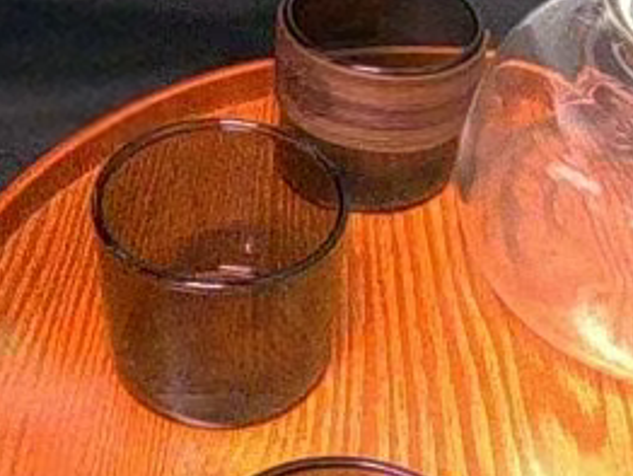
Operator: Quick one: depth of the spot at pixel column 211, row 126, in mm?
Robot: Around 274 millimeters.
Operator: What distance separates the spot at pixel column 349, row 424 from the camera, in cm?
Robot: 26.9 centimeters.
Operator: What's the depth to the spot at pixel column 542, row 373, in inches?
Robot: Approximately 11.3 inches.
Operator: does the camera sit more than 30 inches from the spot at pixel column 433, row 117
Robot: No
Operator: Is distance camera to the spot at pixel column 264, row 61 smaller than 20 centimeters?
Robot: No
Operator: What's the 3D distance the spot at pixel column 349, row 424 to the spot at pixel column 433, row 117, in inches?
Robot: Straight line: 4.1 inches.
